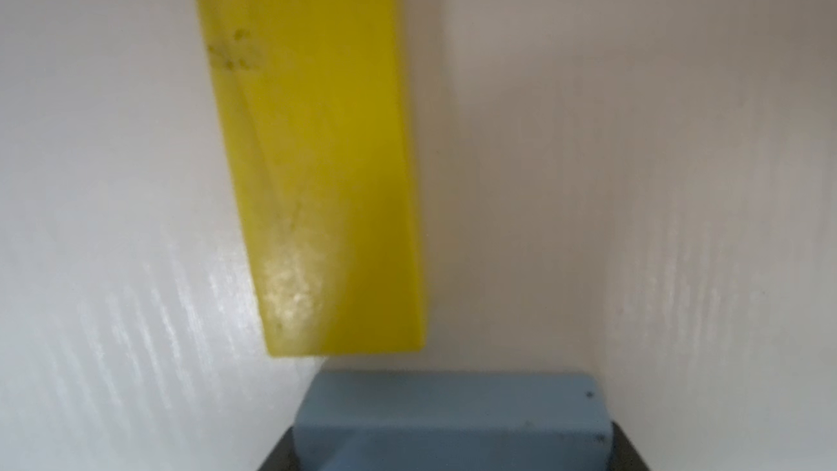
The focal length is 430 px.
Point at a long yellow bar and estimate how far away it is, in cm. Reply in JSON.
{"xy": [308, 97], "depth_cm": 7.0}
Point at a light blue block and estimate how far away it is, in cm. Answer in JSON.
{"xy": [449, 452], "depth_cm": 8.0}
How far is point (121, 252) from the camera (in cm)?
8.5
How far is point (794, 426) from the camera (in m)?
0.098
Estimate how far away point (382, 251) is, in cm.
7.7
